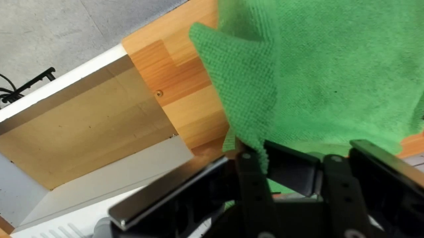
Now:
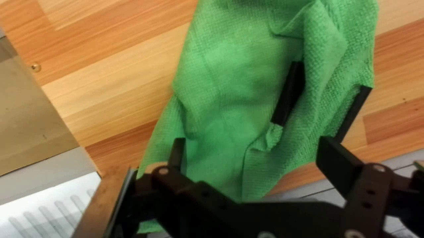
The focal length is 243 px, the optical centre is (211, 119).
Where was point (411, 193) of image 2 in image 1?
on the gripper
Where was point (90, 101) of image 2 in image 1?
[198, 116]
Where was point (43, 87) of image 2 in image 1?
[163, 107]
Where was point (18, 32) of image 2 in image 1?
[149, 69]
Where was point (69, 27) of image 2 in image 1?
[187, 64]
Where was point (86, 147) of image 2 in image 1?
[191, 148]
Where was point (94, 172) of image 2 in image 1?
hidden
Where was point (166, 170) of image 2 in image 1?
on the gripper
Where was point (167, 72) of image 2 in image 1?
hidden
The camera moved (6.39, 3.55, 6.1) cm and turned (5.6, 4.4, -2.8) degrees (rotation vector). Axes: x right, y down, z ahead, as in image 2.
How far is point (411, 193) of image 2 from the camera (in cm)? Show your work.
Match in image 1: it moves with the camera, so can't triangulate
Estimated depth ≈ 10.2 cm
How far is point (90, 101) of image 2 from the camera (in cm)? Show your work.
Match in image 1: (198, 116)
Lens distortion: small
With the camera's turn undone = (198, 116) rotated by (-5.6, -4.4, 2.8) degrees = (179, 139)
Parallax in x = 179 - 90 = 89 px
Pixels from centre = 179 - 211 = -32 px
Depth = (focal length × move right - pixels from centre × move ahead) / parallax = (243 × 6.39 - (-32) × 6.1) / 89 = (1552.77 - (-195.2)) / 89 = 1747.97 / 89 = 19.6 cm
